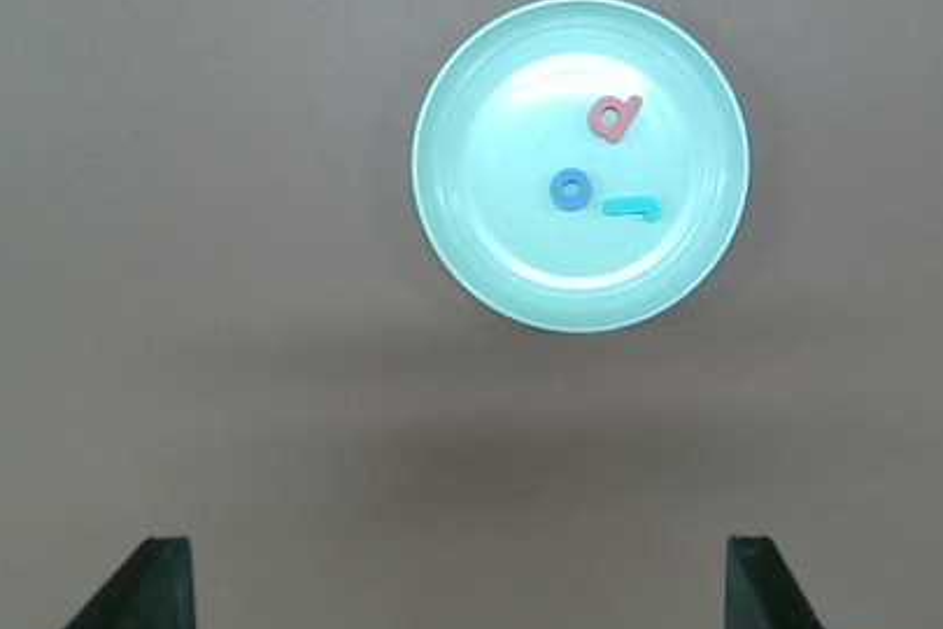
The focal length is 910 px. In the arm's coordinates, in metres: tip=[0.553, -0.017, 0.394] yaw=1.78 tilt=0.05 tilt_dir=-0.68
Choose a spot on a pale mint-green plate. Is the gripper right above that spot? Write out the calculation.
Pale mint-green plate: at (576, 229)
Going straight down, the gripper lands at: (527, 241)
Gap right in the image: about 0.030 m
Gap up in the image: about 0.007 m
Image right, in the arm's axes = (cos(yaw), sin(yaw)) = (cos(1.78), sin(1.78)) = (-0.208, 0.978)
Image up, in the arm's axes = (-sin(yaw), cos(yaw)) = (-0.978, -0.208)
Move = gap right * image right + gap up * image up = 0.030 * (-0.208, 0.978) + 0.007 * (-0.978, -0.208) = (-0.013, 0.028) m
New position = tip + move = (0.553, -0.017) + (-0.013, 0.028) = (0.540, 0.011) m
Distance to move = sqrt((-0.013)^2 + 0.028^2) = 0.031 m
Lined up (within 0.02 m)? 0.031 >= 0.02, so no
